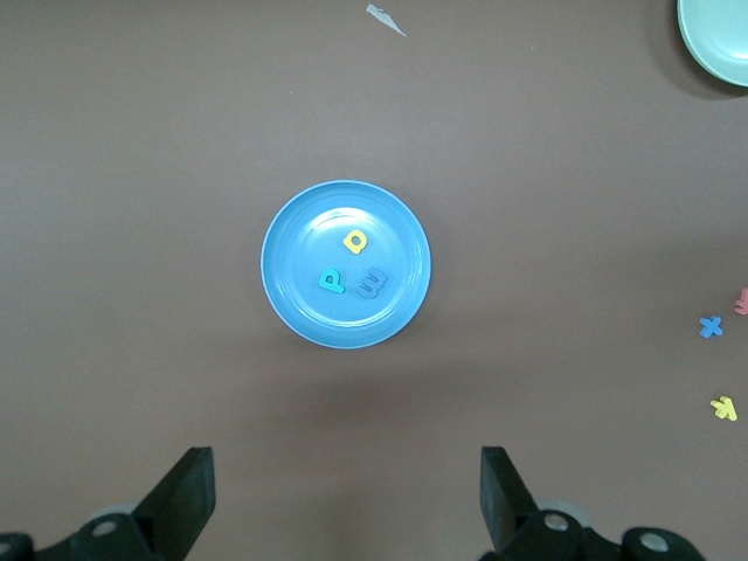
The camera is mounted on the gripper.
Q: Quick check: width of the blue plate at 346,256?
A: 19.6 cm
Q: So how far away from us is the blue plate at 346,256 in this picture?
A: 54.4 cm
